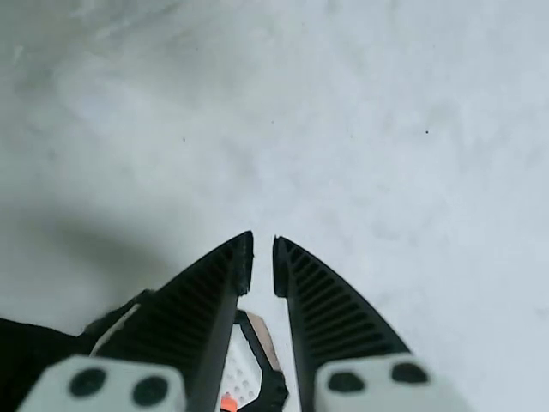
(1) Which is farther out, the spot at pixel [75, 258] or the table at [386, 103]?
Solution: The spot at pixel [75, 258].
(2) Which is farther out, the spot at pixel [100, 263] or the spot at pixel [15, 67]?
Solution: The spot at pixel [100, 263].
(3) Which is farther out, the spot at pixel [423, 63] or the spot at pixel [511, 333]?
Solution: The spot at pixel [511, 333].
